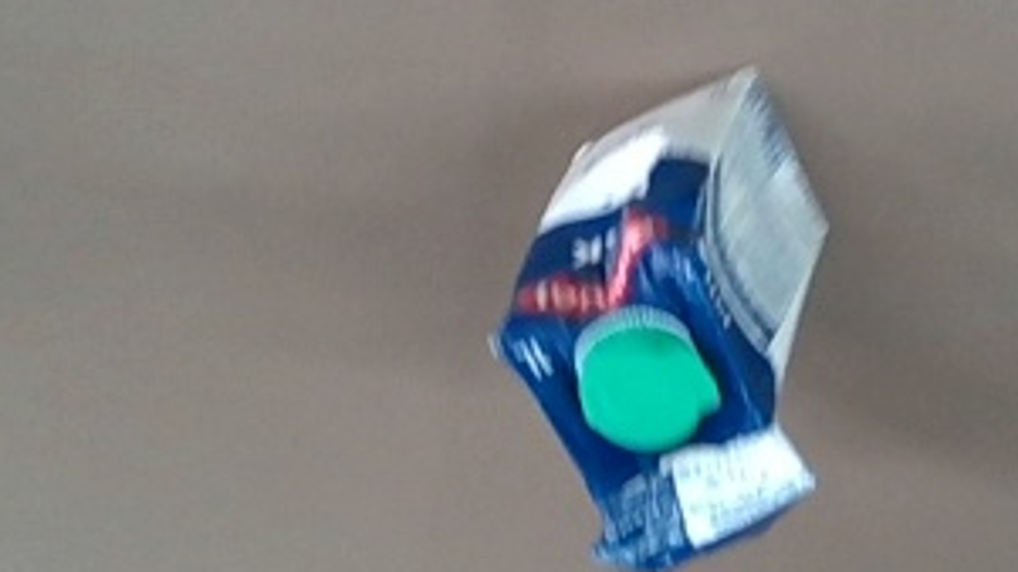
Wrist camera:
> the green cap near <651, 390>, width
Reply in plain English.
To grasp the green cap near <651, 390>, the gripper must open about 33mm.
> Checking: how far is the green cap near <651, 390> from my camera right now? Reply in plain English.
The range from the camera to the green cap near <651, 390> is 323mm.
